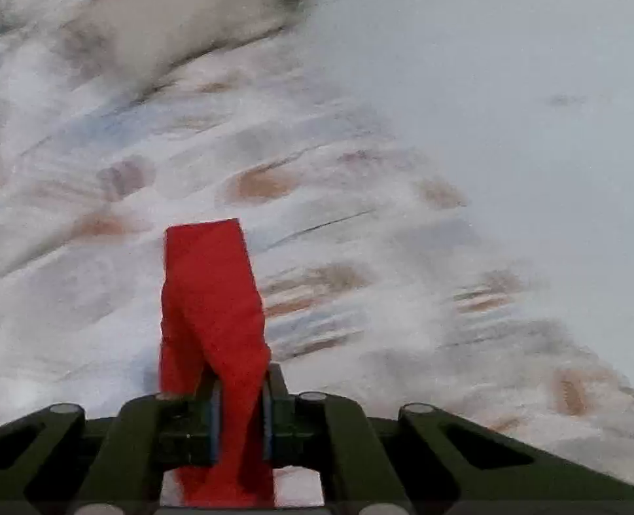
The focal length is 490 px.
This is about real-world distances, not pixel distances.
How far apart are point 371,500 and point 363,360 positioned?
0.250 metres

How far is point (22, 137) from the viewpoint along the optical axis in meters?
0.350

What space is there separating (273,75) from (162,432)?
58.4 cm

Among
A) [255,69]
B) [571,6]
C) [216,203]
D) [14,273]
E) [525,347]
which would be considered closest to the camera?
[14,273]

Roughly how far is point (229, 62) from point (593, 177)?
1.125 m

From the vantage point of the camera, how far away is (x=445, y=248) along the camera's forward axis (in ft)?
1.827

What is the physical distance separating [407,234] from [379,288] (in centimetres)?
15.3

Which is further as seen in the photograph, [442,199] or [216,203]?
[442,199]

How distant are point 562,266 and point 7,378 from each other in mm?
1371

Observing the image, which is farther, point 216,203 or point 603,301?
point 603,301

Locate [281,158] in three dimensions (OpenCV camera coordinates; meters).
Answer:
(-0.035, -0.100, 0.483)

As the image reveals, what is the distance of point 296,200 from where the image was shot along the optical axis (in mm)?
435

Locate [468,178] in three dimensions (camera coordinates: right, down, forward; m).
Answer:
(0.449, -0.227, 1.371)

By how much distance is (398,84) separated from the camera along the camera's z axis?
4.727ft

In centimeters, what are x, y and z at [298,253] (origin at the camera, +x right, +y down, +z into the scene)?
(-1.5, -0.3, 37.5)

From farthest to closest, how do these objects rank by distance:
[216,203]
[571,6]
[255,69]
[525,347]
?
[571,6] → [255,69] → [525,347] → [216,203]

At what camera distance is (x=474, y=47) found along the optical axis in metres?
1.345

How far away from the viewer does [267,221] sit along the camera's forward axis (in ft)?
1.313

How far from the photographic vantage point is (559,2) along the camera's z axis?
4.028 ft

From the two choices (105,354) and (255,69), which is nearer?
(105,354)

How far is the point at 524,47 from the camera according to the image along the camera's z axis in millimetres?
1285

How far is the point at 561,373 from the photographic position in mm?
468

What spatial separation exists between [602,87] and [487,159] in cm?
44.2
